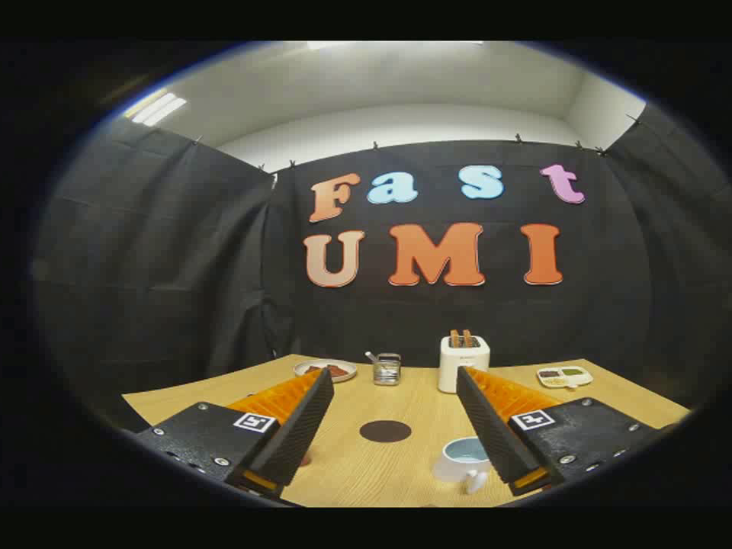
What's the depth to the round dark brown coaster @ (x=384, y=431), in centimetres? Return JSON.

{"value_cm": 43}

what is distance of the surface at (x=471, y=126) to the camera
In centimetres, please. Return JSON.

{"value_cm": 114}

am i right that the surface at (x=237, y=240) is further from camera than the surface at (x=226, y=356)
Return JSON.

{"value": true}

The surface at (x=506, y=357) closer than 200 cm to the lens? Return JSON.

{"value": true}

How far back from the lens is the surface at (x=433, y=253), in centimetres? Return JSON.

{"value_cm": 98}

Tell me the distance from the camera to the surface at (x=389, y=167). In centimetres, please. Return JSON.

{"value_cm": 113}

